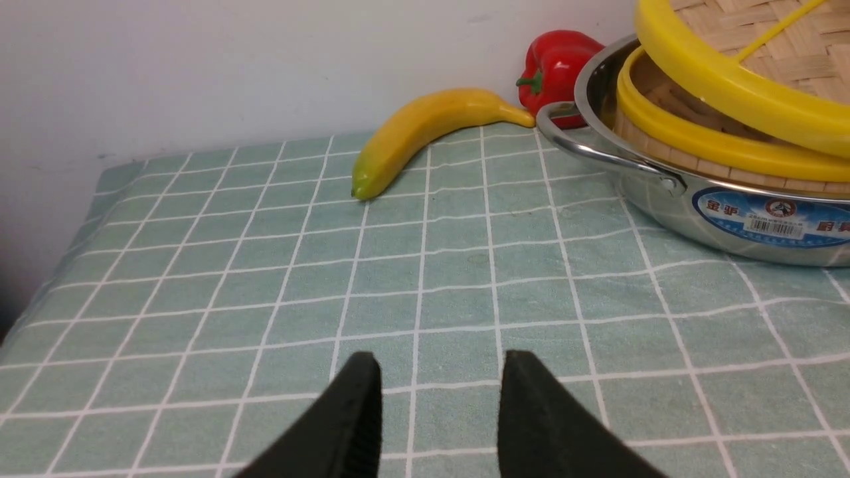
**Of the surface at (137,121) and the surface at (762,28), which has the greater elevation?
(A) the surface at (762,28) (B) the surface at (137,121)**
A

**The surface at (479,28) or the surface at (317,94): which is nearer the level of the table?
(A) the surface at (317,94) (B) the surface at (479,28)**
A

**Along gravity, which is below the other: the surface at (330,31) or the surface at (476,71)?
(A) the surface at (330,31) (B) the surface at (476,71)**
B

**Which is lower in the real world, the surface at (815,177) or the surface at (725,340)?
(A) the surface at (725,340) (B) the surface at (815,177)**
A

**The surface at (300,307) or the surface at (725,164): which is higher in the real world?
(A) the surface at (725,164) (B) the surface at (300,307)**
A

